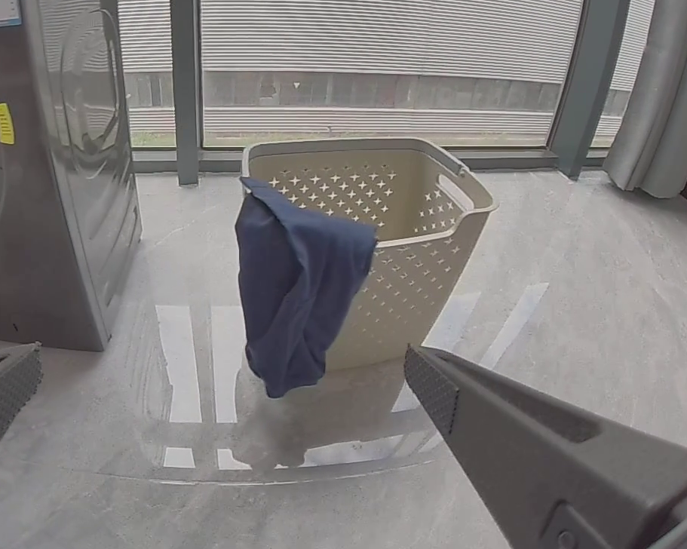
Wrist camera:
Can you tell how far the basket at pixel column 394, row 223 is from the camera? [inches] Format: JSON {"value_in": 33.5}
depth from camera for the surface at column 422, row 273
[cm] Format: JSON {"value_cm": 63.5}
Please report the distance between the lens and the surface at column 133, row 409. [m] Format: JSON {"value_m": 0.613}
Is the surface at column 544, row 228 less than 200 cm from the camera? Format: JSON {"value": true}
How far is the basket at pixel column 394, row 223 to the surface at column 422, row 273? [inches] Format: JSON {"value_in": 9.5}
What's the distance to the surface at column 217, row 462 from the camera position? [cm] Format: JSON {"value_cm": 59.6}
